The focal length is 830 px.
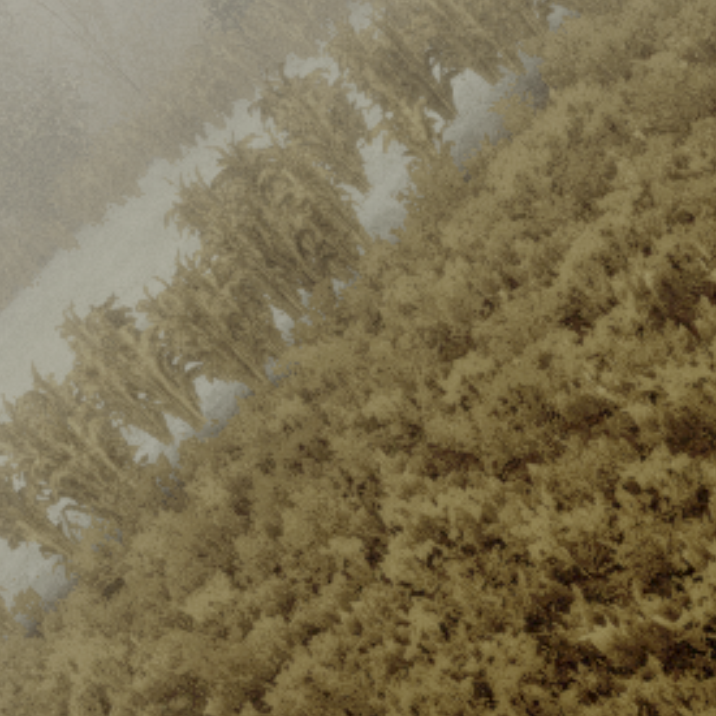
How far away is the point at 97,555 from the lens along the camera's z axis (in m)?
9.21

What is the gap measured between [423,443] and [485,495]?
4.70 ft

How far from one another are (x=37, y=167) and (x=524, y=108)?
21.1 m

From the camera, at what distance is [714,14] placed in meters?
8.89

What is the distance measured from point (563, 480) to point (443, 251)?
12.9 feet

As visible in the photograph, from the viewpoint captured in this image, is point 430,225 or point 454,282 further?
point 430,225

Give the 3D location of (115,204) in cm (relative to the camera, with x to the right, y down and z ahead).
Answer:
(-779, -492, 2548)

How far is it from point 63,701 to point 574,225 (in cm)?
672

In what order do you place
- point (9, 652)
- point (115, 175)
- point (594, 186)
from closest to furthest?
point (594, 186), point (9, 652), point (115, 175)

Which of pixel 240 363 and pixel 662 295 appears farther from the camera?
pixel 240 363

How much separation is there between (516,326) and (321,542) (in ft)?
8.13

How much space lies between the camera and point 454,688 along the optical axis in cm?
537

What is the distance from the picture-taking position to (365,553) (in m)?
7.28

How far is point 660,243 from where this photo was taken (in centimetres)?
696

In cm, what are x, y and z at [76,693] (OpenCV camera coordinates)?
(-271, 320, 770)

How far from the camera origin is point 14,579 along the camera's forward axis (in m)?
11.6

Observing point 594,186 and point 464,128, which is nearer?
point 594,186

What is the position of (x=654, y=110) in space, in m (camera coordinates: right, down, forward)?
(2.68, -2.33, 8.37)

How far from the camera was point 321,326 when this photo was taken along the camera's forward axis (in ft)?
32.4

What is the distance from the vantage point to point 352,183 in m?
12.6

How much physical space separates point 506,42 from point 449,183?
9.63 ft

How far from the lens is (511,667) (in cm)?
503

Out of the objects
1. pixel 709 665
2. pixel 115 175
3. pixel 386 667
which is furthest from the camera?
pixel 115 175
